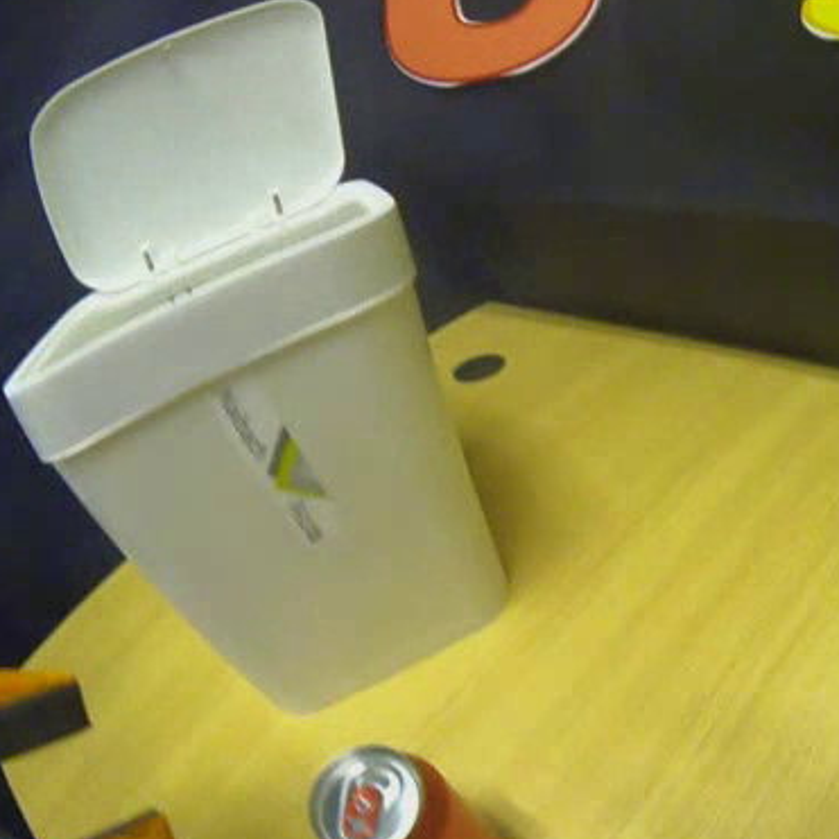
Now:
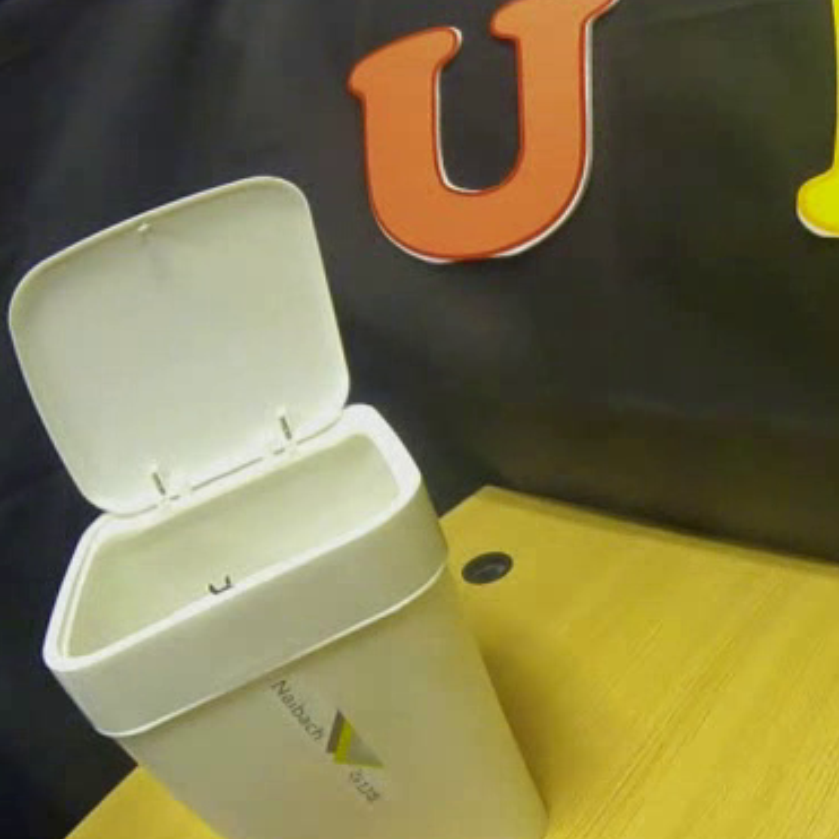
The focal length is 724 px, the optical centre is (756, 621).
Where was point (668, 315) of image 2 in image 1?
[673, 116]
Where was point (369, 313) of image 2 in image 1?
[381, 140]
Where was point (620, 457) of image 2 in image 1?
[620, 262]
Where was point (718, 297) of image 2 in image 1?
[723, 97]
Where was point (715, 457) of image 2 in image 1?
[715, 257]
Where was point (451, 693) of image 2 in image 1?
[405, 421]
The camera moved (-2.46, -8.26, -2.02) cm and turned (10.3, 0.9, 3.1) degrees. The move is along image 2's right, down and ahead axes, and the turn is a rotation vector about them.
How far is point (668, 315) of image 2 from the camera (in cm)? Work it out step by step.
In image 1: (673, 116)
Lens distortion: too large to triangulate
Depth by eye ≈ 51.4 cm
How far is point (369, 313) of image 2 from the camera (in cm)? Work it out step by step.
In image 1: (381, 140)
Lens distortion: too large to triangulate
Depth by eye ≈ 65.6 cm
